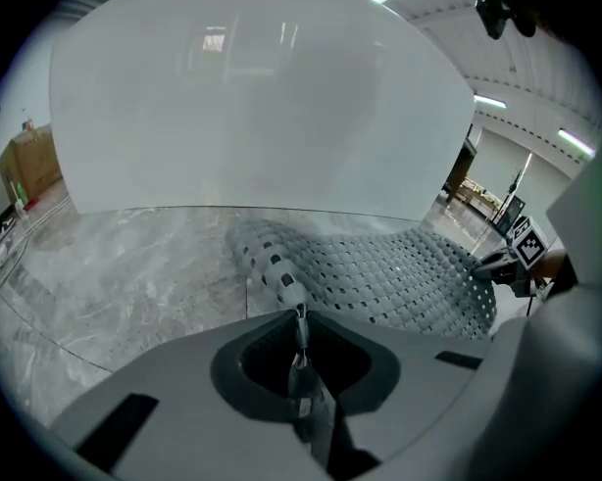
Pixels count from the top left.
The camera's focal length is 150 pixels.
Prompt: From the camera's point of view, is pixel (368, 182) or pixel (263, 177) farther away?
Response: Pixel (368, 182).

Prompt: What distance separates pixel (293, 161) from pixel (288, 190)?
Response: 7.3 cm.

Prompt: Along the viewing direction, how far away is pixel (288, 190)?
Response: 36.0 cm.

Prompt: At what distance from the camera does pixel (236, 197) appear?
Response: 34.1 cm.

Prompt: Let me know the depth of pixel (293, 161).
Response: 31.6 cm.

